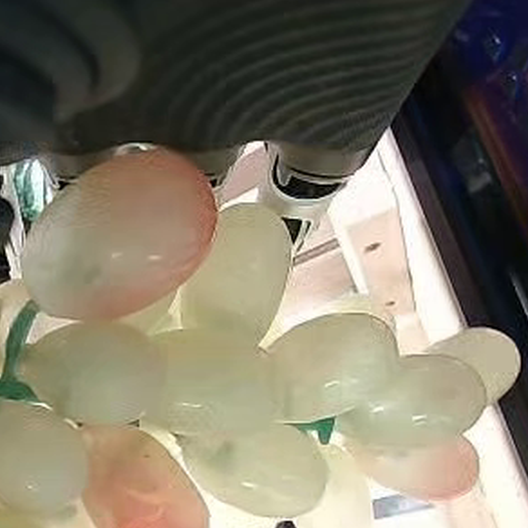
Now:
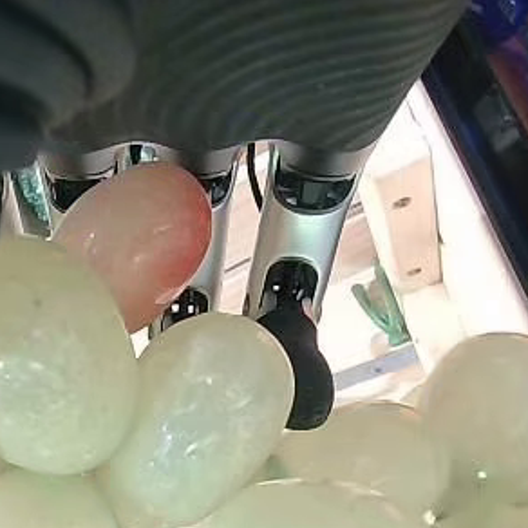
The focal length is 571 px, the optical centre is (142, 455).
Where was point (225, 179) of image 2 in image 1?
on the gripper
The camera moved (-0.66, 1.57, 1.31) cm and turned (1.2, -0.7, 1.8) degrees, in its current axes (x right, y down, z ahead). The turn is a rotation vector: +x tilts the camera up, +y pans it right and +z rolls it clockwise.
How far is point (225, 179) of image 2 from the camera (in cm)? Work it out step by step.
In image 1: it moves with the camera, so can't triangulate
Estimated depth ≈ 11.1 cm
